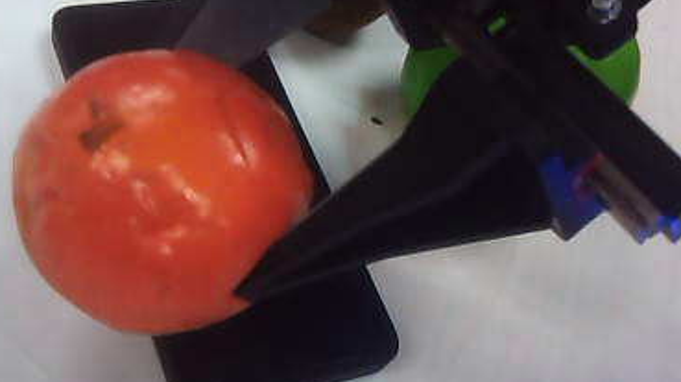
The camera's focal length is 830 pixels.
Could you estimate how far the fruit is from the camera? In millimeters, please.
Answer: About 192mm.
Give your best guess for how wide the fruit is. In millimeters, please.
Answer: About 66mm.
